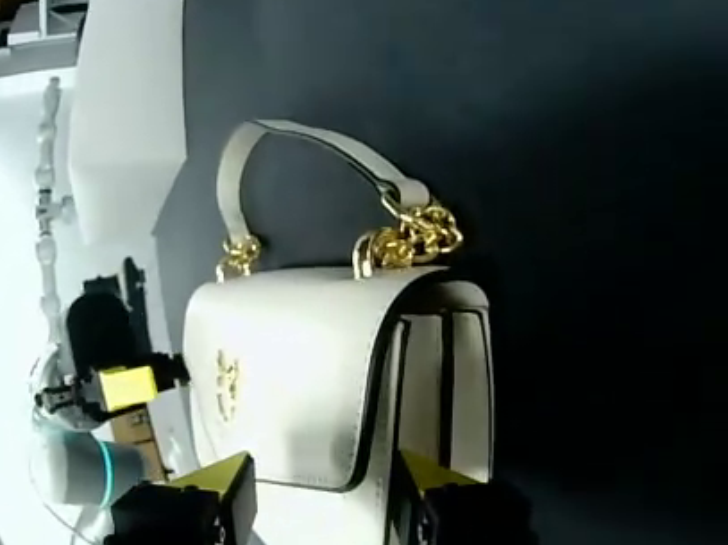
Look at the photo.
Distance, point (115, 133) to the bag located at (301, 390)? 40.9 centimeters
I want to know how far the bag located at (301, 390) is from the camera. 10.8 centimeters
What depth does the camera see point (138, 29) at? 36.7 centimeters
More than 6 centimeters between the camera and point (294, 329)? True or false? True
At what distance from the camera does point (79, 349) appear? 26.0 centimeters
